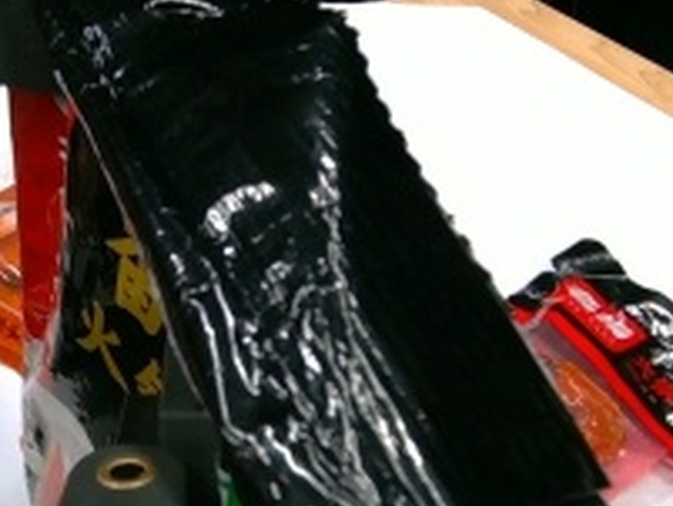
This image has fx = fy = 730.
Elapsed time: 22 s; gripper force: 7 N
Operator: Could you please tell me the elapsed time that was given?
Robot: 22 s
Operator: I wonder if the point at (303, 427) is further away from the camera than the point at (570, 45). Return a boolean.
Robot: false
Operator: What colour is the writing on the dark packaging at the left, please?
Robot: Yellow or gold
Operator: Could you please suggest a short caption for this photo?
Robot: A shiny packet seen up close, with other packaged goods around it.
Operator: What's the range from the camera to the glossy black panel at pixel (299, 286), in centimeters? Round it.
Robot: 7 cm
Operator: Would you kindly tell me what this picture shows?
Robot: It shows a close-up of a large, glossy black packet with a jagged edge, with other colourful packets around it and a white surface behind.
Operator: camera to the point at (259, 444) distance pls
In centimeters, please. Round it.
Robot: 7 cm
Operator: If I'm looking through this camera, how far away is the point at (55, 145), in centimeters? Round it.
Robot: 13 cm
